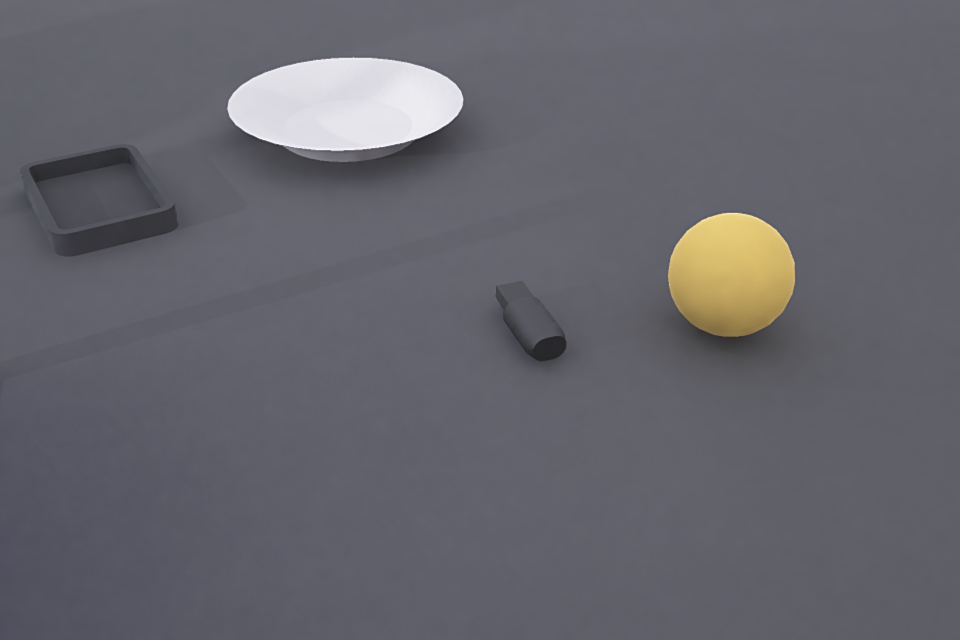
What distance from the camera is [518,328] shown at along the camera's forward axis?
457mm

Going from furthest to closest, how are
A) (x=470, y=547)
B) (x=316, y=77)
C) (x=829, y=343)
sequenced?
(x=316, y=77) → (x=829, y=343) → (x=470, y=547)

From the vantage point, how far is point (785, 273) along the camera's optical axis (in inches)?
17.47

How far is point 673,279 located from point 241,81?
0.383 m

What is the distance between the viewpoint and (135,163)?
23.18 inches

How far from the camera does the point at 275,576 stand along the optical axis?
1.162 feet

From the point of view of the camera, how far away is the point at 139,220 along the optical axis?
0.532 metres

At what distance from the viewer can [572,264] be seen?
0.522 metres

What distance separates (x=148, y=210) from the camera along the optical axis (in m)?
0.557

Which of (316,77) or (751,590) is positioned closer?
(751,590)

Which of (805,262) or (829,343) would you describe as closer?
(829,343)

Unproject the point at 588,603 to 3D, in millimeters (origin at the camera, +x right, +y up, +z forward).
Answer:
(36, -93, 346)

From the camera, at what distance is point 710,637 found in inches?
13.20

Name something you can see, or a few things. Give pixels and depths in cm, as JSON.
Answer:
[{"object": "plate", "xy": [345, 107], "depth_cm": 66.9}, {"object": "tray", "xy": [98, 199], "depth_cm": 56.6}]

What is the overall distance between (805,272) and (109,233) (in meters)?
0.347

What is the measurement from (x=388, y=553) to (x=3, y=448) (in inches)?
6.34

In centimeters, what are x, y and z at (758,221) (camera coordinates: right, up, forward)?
(12.0, 4.2, 45.1)

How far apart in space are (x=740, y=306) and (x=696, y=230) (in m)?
0.039
